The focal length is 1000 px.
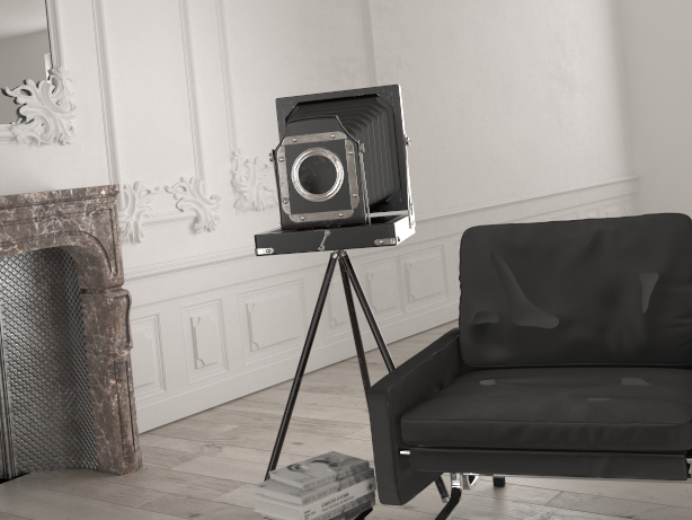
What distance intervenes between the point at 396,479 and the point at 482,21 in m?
5.65

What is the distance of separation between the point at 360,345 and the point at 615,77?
6.99 m

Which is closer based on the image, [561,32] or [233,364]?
[233,364]

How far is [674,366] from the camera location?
3.26 meters

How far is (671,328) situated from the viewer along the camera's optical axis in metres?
3.27

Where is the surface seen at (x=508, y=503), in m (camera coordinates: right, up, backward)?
(0.57, -0.84, -3.59)

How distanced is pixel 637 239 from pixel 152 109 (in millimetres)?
2703

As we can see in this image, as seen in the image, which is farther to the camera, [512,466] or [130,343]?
[130,343]

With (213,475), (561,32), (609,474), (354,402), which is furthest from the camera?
(561,32)

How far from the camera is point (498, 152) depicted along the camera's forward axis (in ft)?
26.3

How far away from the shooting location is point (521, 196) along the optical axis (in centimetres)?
826

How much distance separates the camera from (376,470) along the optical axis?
2944 millimetres

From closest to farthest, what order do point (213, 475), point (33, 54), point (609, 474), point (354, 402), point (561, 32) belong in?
point (609, 474)
point (213, 475)
point (33, 54)
point (354, 402)
point (561, 32)

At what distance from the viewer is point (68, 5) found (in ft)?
15.3

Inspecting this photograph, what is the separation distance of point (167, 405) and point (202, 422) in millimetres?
198

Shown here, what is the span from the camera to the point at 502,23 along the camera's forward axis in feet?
26.7

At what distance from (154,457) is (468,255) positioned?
185 cm

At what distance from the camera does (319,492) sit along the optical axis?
2853 mm

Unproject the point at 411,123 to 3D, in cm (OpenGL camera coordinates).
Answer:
(47, 97, -702)

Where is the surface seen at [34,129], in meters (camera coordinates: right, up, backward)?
(-1.42, 0.59, -4.47)

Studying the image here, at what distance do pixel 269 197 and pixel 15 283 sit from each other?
1748 mm

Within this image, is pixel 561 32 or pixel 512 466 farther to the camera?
pixel 561 32

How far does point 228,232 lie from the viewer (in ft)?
18.1
